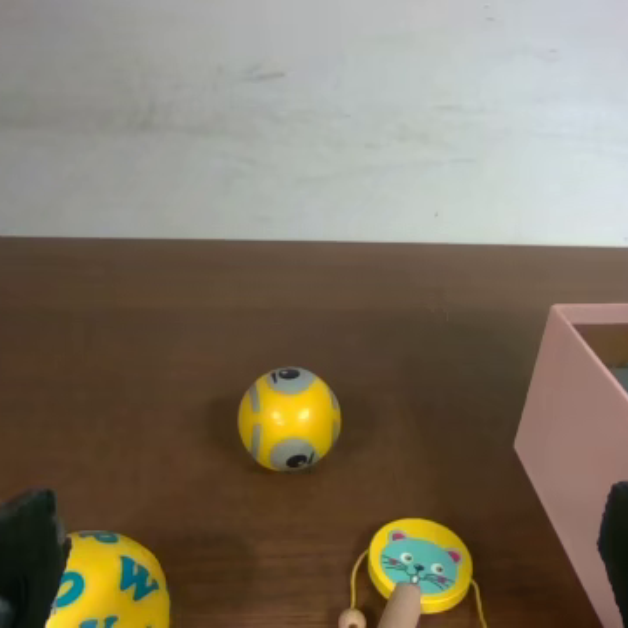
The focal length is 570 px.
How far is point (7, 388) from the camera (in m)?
0.39
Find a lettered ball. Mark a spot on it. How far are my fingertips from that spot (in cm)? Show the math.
Where the fingertips would meet: pixel (332, 516), depth ≈ 9.5 cm
Lettered ball: pixel (288, 407), depth ≈ 30.5 cm
Ahead = object depth − fingertip depth = 30.5 − 9.5 = 21.0 cm
Right of the fingertips ≈ -2.6 cm
Down from the fingertips ≈ 1.6 cm
Total distance = √(ahead² + right² + down²) = √(21.0² + (-2.6)² + 1.6²) = 21.2 cm
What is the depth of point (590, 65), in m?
0.55
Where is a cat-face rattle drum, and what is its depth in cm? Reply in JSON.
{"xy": [419, 559], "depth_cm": 27.3}
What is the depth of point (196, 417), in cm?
36.9
